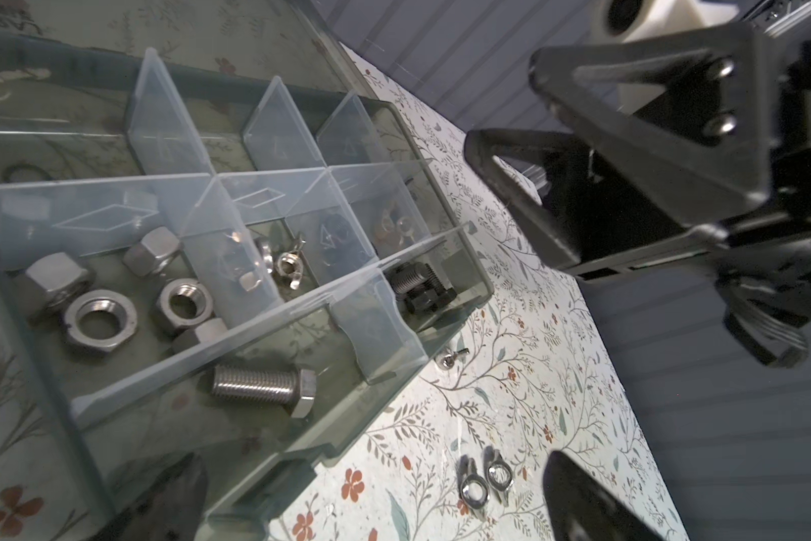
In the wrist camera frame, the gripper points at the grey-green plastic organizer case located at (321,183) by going up.
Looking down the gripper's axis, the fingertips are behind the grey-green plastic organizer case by 14.8 cm.
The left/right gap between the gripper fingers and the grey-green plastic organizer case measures 3.2 cm left.
